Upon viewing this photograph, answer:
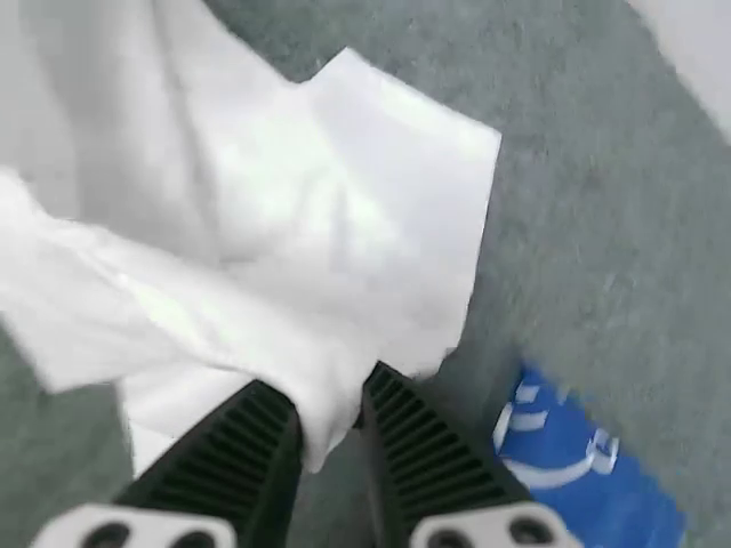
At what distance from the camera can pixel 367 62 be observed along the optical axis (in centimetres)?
28.0

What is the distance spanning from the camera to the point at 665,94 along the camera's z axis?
0.387 meters

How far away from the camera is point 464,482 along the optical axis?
0.088 m

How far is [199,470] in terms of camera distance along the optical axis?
0.088 meters

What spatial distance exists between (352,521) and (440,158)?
19.7 cm

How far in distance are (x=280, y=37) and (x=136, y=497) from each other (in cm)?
23.7

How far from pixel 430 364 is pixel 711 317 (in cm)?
24.5

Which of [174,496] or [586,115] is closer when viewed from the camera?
[174,496]

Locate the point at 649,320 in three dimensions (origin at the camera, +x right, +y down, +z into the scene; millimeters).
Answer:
(187, 31, 355)

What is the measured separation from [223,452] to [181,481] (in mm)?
10

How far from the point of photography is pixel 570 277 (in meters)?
0.328

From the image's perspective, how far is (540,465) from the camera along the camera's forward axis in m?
0.232

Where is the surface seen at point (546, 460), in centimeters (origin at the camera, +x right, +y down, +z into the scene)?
(7.7, 8.4, 23.4)

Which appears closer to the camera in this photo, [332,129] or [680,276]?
[332,129]

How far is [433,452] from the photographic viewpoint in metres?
0.096

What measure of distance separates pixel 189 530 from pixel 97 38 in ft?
0.691

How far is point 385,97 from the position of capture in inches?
11.12

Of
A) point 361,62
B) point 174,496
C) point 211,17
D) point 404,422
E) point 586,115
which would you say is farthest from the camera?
point 586,115

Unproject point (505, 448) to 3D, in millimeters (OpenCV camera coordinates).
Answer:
(59, 80, 238)

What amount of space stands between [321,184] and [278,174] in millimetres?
22

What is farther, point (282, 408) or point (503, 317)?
point (503, 317)

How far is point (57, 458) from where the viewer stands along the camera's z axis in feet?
0.664

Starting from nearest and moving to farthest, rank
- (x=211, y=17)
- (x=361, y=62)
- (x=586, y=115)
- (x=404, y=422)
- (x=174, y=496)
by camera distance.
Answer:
(x=174, y=496)
(x=404, y=422)
(x=211, y=17)
(x=361, y=62)
(x=586, y=115)
